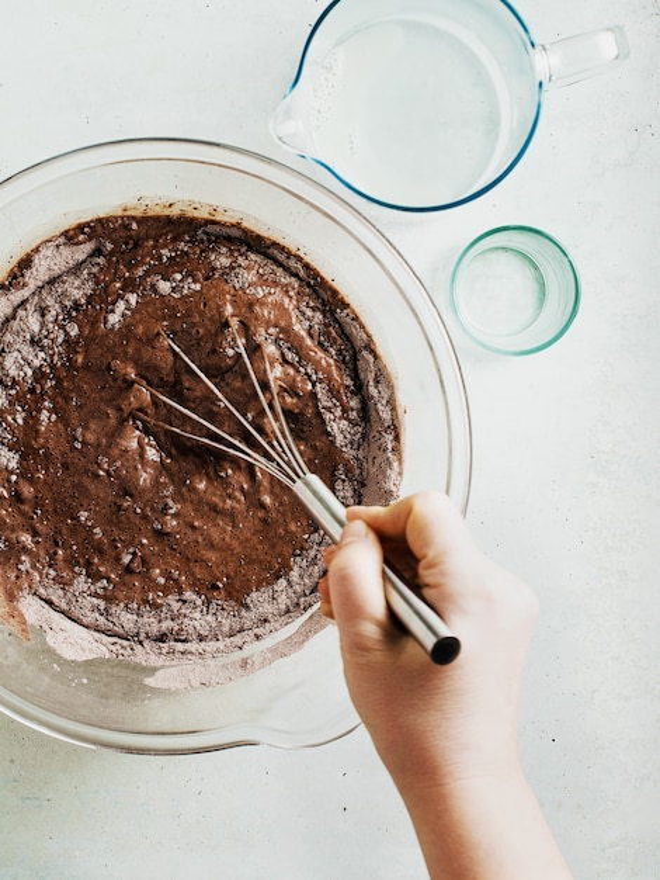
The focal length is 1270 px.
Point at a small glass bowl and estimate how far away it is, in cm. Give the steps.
Position in the image: (516, 290)
Endpoints: (466, 248), (563, 333)
Apparent size = sqrt((563 - 466)^2 + (333 - 248)^2) = 129 px
Actual size: about 7.1 cm
Distance = focal length * actual size / apparent size = 1270 * 7.1 / 129 = 69.9 cm
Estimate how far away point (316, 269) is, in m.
0.656
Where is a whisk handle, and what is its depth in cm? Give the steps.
Position in the image: (392, 578)
Endpoints: (301, 478), (454, 658)
Apparent size = sqrt((454 - 301)^2 + (658 - 478)^2) = 236 px
Actual size: about 9.4 cm
Distance = focal length * actual size / apparent size = 1270 * 9.4 / 236 = 50.6 cm
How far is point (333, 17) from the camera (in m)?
0.649
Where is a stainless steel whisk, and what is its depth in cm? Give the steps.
Position in the image: (308, 492)
Endpoints: (165, 335), (457, 655)
Apparent size = sqrt((457 - 165)^2 + (655 - 335)^2) = 433 px
Actual size: about 18.9 cm
Distance = focal length * actual size / apparent size = 1270 * 18.9 / 433 = 55.4 cm
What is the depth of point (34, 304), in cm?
65.9
